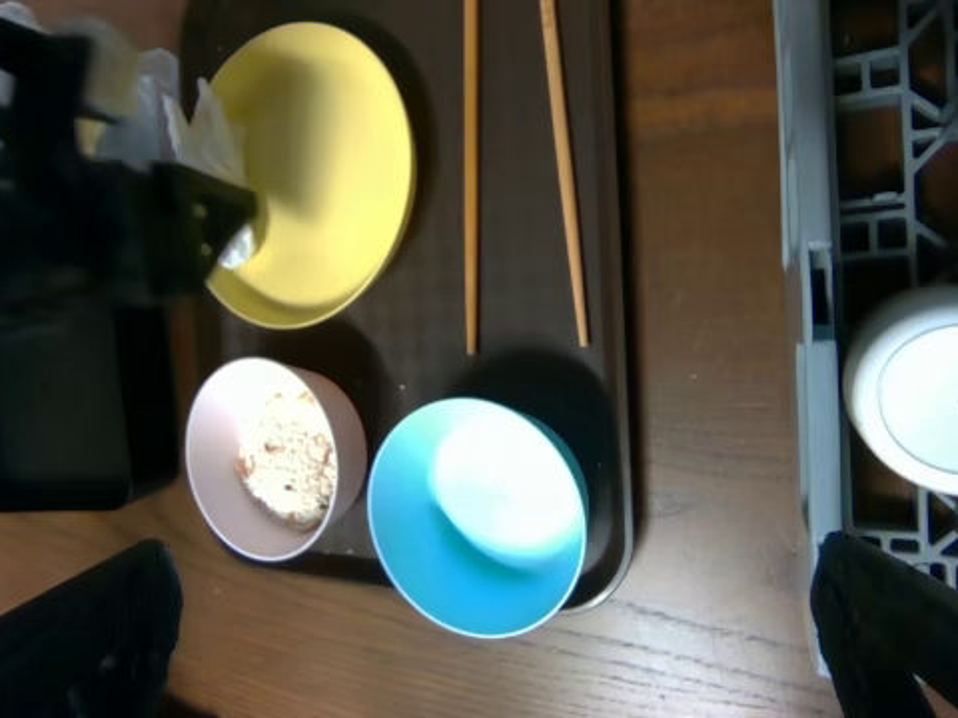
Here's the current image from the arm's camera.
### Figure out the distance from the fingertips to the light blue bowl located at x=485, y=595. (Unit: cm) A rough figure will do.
27

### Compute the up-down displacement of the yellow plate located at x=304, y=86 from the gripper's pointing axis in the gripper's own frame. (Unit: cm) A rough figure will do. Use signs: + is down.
-6

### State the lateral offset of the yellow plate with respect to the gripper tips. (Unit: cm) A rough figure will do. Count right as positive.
-11

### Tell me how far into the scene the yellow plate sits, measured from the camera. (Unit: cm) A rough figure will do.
40

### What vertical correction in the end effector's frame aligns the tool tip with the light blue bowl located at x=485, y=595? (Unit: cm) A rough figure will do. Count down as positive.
19

